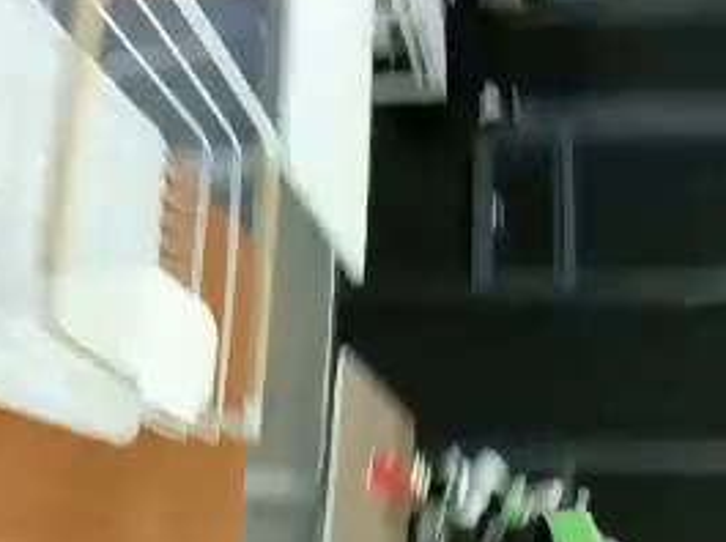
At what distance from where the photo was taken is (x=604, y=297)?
16.620 feet

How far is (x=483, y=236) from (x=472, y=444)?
1091 millimetres

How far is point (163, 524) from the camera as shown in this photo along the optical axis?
103.1 centimetres

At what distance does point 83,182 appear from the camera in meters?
0.852

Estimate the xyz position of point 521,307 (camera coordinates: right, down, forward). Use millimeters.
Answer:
(830, 191, 5134)

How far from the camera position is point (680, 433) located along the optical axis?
4.847 metres

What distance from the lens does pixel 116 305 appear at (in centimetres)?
62.9

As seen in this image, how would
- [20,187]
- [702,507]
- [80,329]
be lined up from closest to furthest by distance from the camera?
[80,329]
[20,187]
[702,507]

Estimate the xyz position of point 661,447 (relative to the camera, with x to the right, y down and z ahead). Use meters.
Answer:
(1.527, 0.888, 4.855)

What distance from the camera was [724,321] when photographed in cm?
492.6

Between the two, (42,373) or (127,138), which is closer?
(42,373)

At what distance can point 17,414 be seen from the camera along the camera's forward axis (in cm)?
73.2

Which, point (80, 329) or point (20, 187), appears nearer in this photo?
point (80, 329)

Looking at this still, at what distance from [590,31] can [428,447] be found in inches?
96.27

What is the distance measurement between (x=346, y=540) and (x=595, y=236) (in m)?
3.222

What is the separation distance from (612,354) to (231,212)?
159.59 inches

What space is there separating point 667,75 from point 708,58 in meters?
0.262

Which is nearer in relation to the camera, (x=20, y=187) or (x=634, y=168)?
(x=20, y=187)

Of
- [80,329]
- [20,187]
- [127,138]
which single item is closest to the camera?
[80,329]

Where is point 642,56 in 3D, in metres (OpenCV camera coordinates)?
(1.564, -1.176, 5.290)

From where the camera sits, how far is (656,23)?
5.310m

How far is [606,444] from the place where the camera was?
4.907m

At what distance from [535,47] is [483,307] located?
148.8 centimetres
